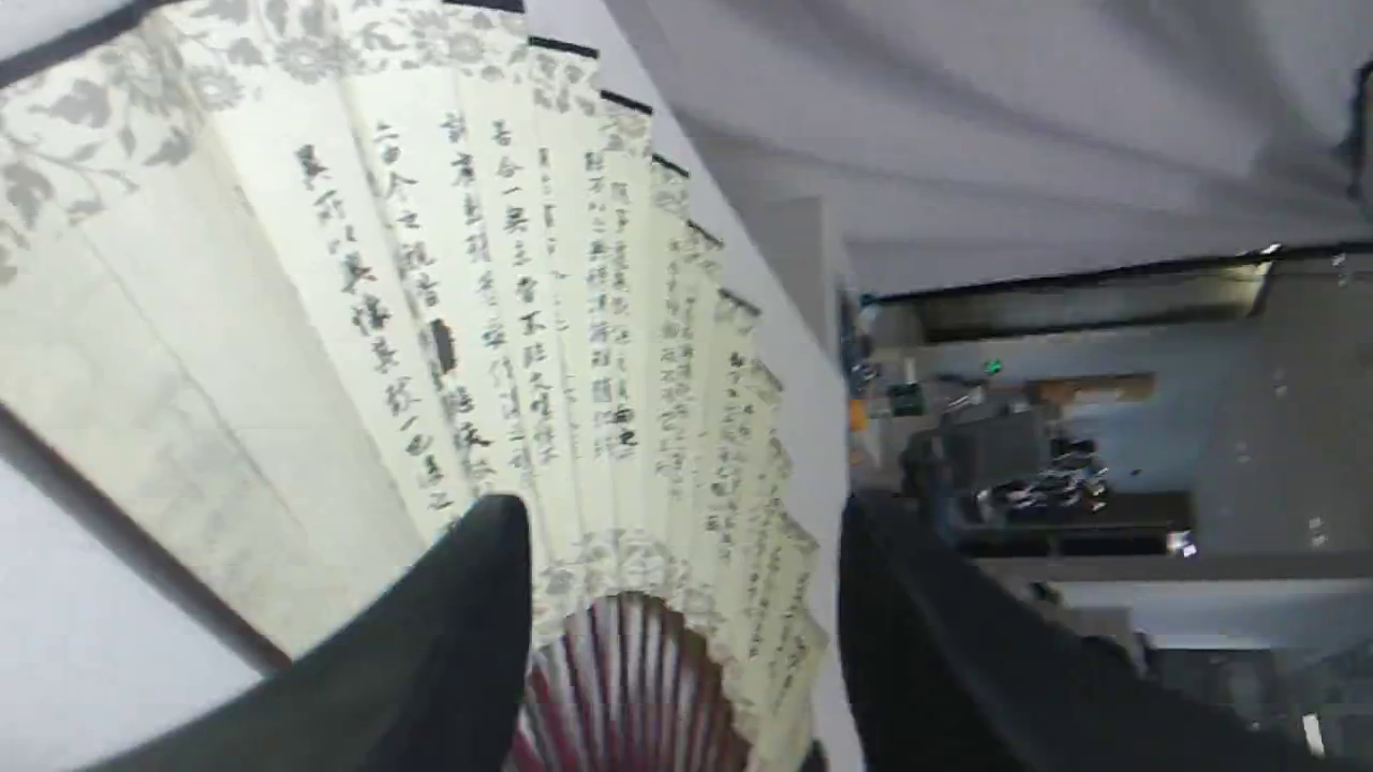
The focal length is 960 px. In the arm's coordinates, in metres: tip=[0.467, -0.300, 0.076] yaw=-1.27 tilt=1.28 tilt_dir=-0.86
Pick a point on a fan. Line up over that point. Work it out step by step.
Fan: at (369, 312)
Spot straight below the gripper: (56, 526)
Error right in the picture ≈ 0.077 m
Error up in the picture ≈ 0.038 m
Picture right, in the arm's axes = (cos(yaw), sin(yaw)) = (cos(-1.27), sin(-1.27)) = (0.296, -0.955)
Picture up, in the arm's axes = (-sin(yaw), cos(yaw)) = (0.955, 0.296)
Move = error right * picture right + error up * picture up = 0.077 * (0.296, -0.955) + 0.038 * (0.955, 0.296) = (0.059, -0.062) m
Goal = tip + move = (0.467, -0.300) + (0.059, -0.062) = (0.526, -0.362) m
Length of the move = sqrt(0.059^2 + (-0.062)^2) = 0.086 m
Lined up already (within 0.02 m)? 0.086 >= 0.02, so no
